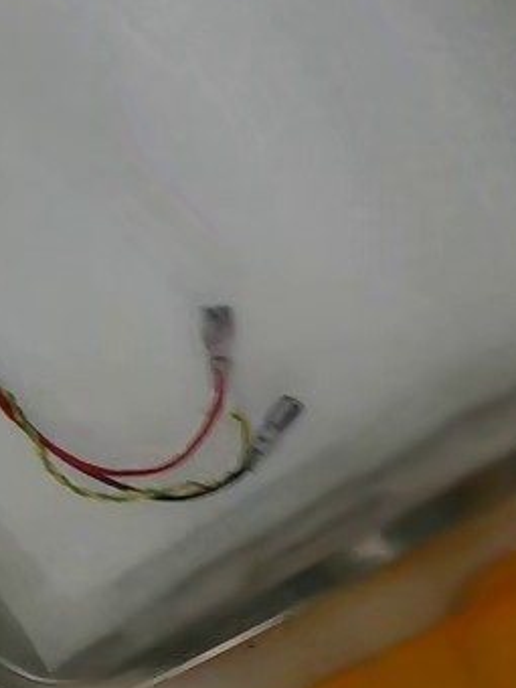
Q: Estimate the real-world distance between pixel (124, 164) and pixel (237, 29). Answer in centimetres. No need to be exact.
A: Roughly 4 cm in a straight line.
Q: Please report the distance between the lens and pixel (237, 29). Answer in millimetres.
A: Depth: 189 mm.
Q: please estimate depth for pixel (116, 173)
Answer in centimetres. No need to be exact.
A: About 20 cm.
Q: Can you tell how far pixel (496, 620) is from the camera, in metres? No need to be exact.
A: Estimated at 0.22 m.
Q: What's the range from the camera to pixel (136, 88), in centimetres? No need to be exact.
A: Around 20 cm.
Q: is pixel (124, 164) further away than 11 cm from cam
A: Yes
